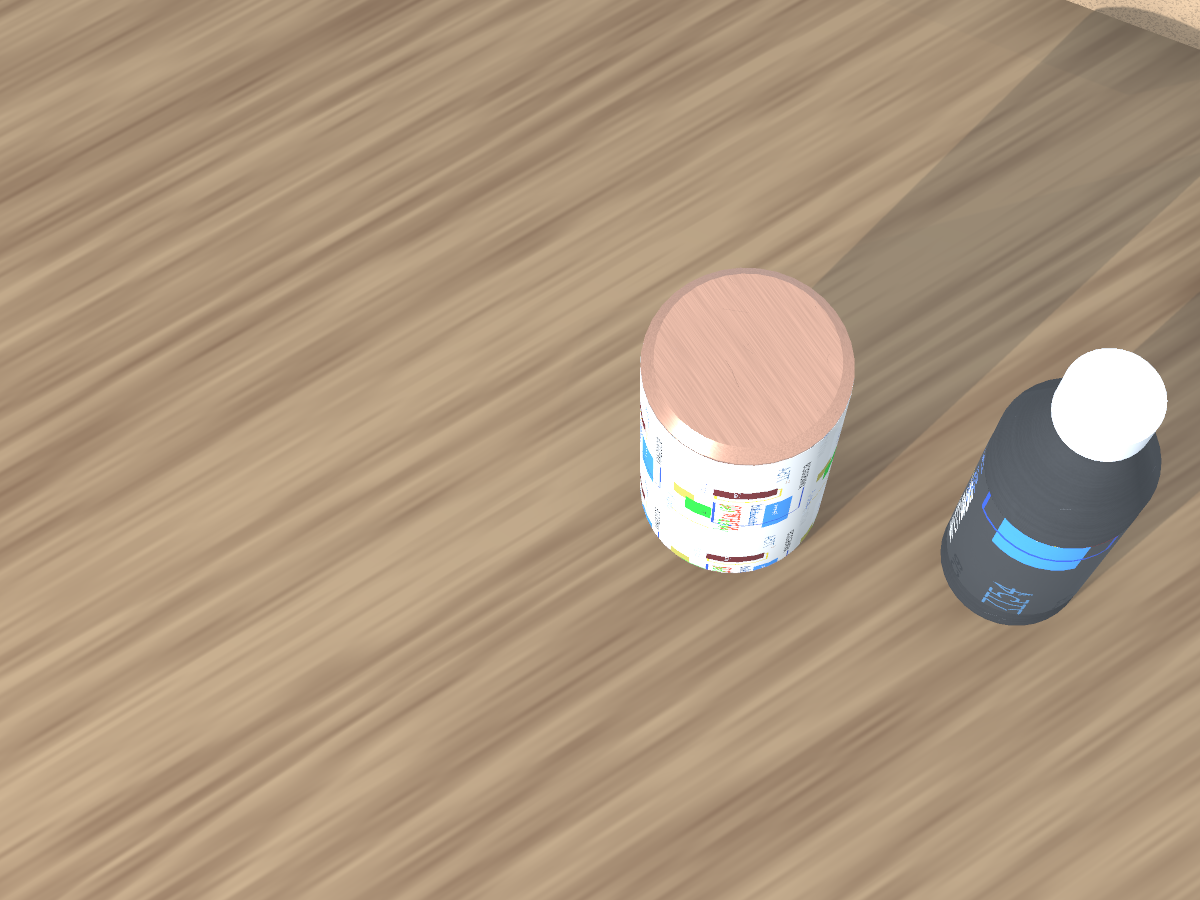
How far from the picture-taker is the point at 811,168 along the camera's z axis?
72.5cm

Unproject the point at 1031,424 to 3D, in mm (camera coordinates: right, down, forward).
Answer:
(129, -8, 551)

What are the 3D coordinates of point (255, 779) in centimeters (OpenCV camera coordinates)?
(-12.0, 11.5, 64.5)

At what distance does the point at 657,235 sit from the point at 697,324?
0.505 feet

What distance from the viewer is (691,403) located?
560 millimetres

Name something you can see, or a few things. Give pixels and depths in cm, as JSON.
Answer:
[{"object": "can", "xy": [740, 416], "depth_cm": 55.8}]

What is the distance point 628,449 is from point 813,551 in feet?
0.256

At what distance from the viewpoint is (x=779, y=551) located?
2.140 feet

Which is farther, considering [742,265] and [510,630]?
[742,265]

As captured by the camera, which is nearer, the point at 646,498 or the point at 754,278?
the point at 754,278

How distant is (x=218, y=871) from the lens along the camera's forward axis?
0.634 meters

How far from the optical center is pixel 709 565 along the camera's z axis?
658 millimetres

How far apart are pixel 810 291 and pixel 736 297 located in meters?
0.023

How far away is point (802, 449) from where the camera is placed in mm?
557

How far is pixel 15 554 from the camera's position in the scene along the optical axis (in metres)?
0.676

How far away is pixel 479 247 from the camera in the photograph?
716 mm

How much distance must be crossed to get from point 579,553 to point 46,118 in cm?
28.3

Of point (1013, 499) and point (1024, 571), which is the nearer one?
point (1013, 499)
